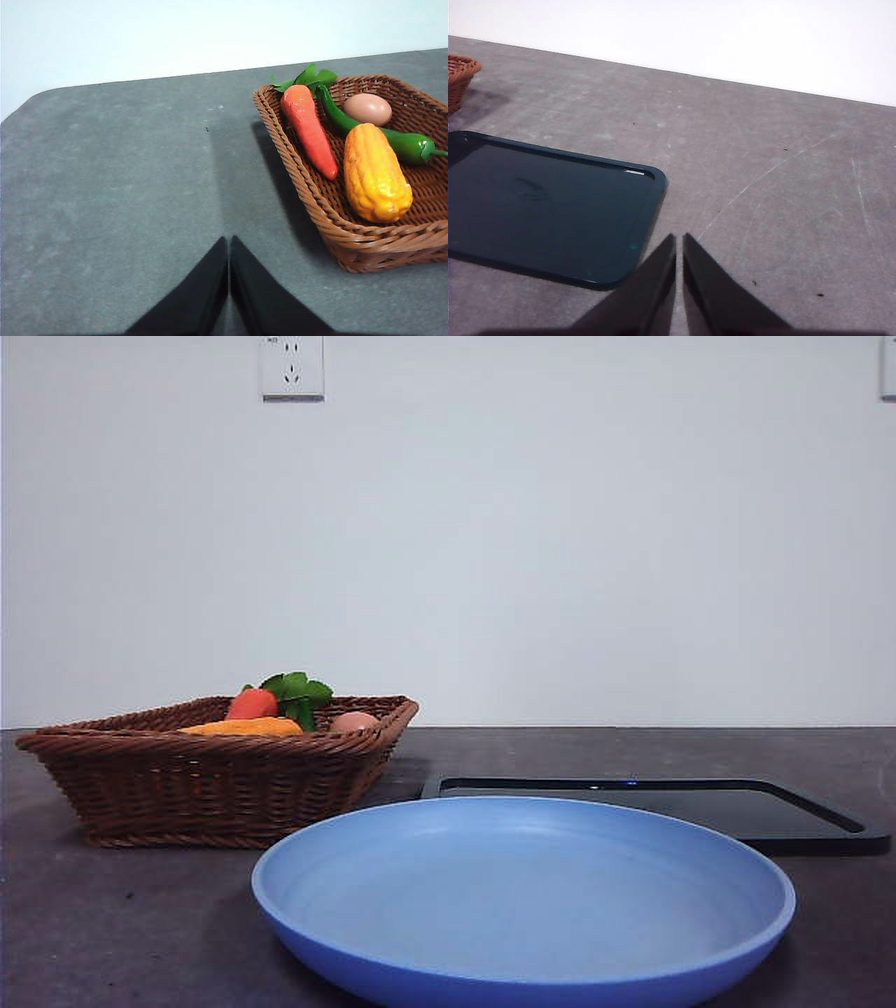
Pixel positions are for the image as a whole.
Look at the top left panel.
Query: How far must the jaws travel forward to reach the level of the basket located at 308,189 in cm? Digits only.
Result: 11.5
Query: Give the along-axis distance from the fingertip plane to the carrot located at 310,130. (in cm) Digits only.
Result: 24.7
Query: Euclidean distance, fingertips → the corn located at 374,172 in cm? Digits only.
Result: 18.6
